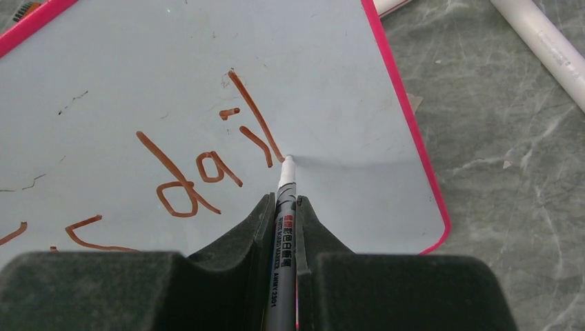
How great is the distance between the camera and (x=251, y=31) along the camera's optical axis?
0.15m

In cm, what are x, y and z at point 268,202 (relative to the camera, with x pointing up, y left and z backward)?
(-1.7, 1.3, -13.3)

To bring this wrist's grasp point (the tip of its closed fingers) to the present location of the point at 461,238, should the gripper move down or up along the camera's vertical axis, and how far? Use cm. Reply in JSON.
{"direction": "down", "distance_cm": 5.4}

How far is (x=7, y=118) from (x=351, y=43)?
176 millimetres

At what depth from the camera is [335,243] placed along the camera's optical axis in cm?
8.8

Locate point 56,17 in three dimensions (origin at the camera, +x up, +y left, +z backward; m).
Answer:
(0.062, 0.103, -0.126)

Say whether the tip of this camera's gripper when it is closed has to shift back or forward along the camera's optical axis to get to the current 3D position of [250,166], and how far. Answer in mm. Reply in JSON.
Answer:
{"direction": "forward", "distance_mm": 37}

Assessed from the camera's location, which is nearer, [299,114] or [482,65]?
[299,114]

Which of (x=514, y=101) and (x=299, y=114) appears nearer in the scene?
(x=299, y=114)

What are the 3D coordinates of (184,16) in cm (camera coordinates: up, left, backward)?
(6.8, 5.2, -13.6)

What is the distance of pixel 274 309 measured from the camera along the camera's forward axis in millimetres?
80

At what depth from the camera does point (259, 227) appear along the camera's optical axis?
100 millimetres

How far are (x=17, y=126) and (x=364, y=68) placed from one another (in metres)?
0.18

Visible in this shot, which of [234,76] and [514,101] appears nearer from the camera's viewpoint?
[234,76]

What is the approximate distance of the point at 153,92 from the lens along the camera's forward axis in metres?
0.15

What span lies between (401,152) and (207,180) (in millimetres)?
132

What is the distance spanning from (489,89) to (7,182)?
406 millimetres

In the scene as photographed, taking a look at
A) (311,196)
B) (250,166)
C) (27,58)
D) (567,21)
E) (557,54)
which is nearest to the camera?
(27,58)

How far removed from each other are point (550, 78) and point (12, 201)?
18.02 inches

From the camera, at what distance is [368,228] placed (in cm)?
23.9

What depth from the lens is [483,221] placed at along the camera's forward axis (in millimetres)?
292

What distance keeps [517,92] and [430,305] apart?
14.39 inches

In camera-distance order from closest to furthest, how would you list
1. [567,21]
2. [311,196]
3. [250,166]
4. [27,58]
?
[27,58] < [250,166] < [311,196] < [567,21]

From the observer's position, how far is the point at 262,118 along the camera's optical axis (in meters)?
0.17

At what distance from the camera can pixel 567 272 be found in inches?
10.47

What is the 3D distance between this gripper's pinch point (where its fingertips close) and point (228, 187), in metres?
0.06

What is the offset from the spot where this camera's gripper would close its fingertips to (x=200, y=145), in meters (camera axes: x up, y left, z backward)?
(0.030, 0.050, -0.022)
